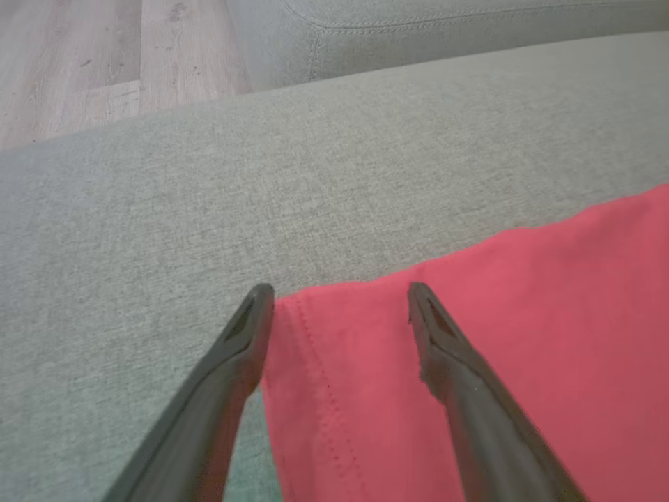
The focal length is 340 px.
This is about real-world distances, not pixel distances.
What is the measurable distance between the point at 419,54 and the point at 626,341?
13.84 inches

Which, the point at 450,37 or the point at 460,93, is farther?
the point at 450,37

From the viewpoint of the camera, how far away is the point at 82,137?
19.7 centimetres

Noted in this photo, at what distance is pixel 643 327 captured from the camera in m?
0.108

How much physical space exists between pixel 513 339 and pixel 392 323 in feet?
0.128

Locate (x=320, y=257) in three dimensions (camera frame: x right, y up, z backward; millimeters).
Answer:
(-5, -3, -132)

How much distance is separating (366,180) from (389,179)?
0.035ft

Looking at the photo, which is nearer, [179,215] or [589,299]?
[589,299]

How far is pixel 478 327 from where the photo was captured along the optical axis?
0.363 ft

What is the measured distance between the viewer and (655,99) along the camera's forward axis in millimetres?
196

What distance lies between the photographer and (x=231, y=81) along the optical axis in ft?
2.853

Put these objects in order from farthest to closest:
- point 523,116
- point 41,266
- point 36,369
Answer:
1. point 523,116
2. point 41,266
3. point 36,369

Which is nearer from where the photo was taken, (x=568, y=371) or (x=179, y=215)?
(x=568, y=371)

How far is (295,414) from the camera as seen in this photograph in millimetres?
99

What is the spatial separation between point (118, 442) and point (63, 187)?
13.2cm

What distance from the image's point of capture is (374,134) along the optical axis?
0.591ft

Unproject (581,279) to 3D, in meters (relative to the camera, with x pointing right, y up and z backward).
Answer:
(0.089, -0.010, -0.119)

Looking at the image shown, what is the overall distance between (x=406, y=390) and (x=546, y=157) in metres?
0.135

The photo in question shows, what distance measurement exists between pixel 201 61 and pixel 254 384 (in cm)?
105.6

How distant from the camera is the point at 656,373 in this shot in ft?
0.324

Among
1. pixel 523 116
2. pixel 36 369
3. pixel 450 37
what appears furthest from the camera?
pixel 450 37

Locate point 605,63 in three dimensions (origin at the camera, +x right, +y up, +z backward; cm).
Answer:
(18.5, 12.8, -22.7)

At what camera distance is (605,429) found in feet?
0.298
